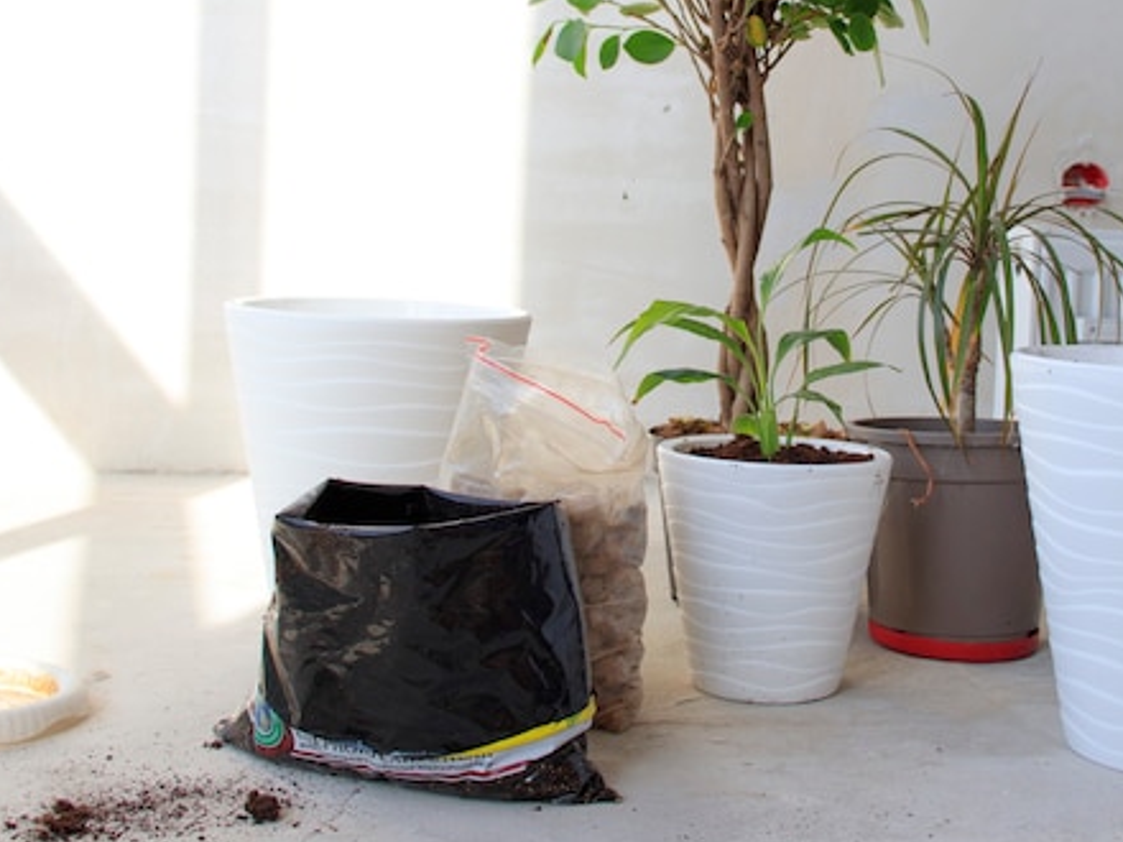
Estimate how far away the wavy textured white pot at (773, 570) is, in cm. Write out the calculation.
Endpoints: (797, 440), (797, 704)
Physical span ≈ 25.1 cm
Span in the image = 704 − 440 = 264 px
Focal length ≈ 1530 px
Depth = focal length × physical span / span in the image = 1530 × 25.1 / 264 = 145.5 cm
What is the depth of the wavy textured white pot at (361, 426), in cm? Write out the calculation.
Endpoints: (227, 340), (528, 340)
Physical span ≈ 29.9 cm
Span in the image = 528 − 227 = 301 px
Depth = focal length × physical span / span in the image = 1530 × 29.9 / 301 = 152.0 cm
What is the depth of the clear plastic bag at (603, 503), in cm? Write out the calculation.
Endpoints: (598, 375), (598, 729)
Physical span ≈ 31.6 cm
Span in the image = 729 − 375 = 354 px
Depth = focal length × physical span / span in the image = 1530 × 31.6 / 354 = 136.6 cm
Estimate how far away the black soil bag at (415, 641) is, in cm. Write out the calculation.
Endpoints: (216, 727), (592, 725)
Physical span ≈ 28.6 cm
Span in the image = √((592 − 216)² + (727 − 725)²) = 376 px
Depth = focal length × physical span / span in the image = 1530 × 28.6 / 376 = 116.4 cm
